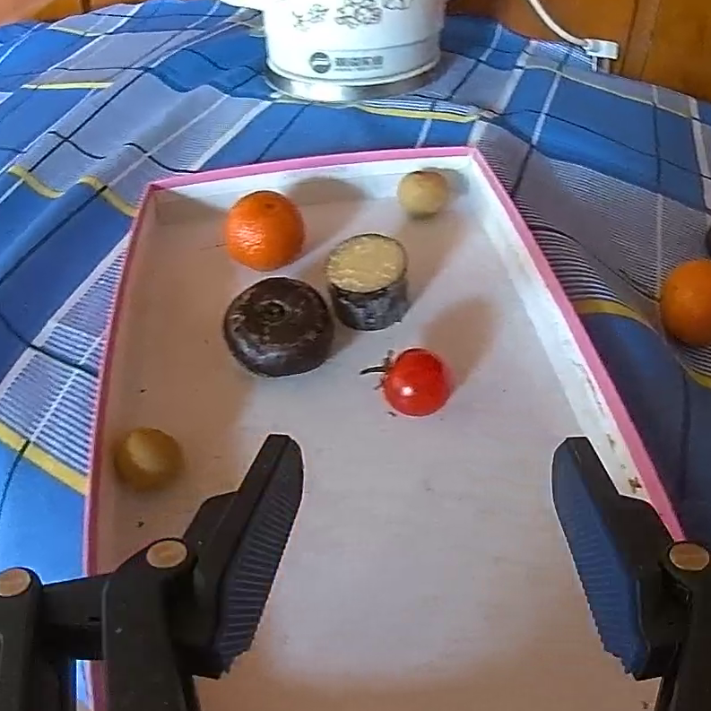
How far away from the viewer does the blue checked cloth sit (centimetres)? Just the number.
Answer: 39.7
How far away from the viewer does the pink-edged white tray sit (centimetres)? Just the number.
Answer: 14.5
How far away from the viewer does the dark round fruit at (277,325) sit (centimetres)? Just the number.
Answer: 21.4
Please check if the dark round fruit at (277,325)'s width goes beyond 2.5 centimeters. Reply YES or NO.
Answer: YES
